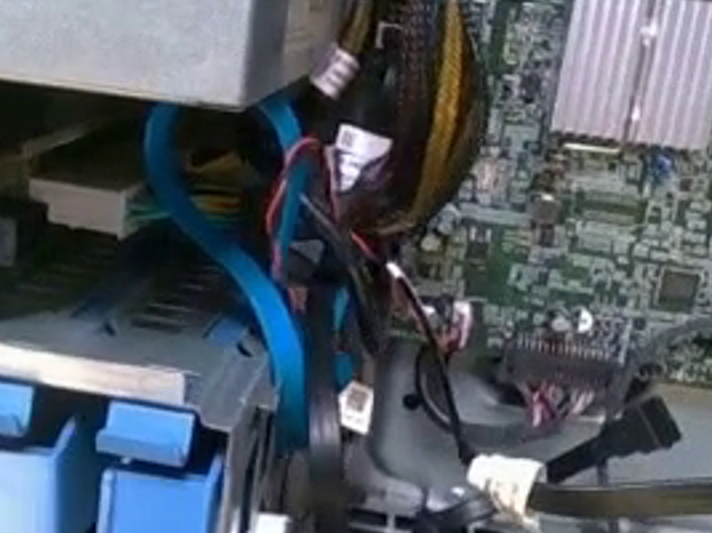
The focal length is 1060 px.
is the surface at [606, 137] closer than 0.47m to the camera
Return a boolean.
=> True
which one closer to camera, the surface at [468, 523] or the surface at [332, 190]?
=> The surface at [332, 190]
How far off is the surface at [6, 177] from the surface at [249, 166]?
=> 0.063m
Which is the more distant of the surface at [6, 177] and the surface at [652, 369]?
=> The surface at [652, 369]
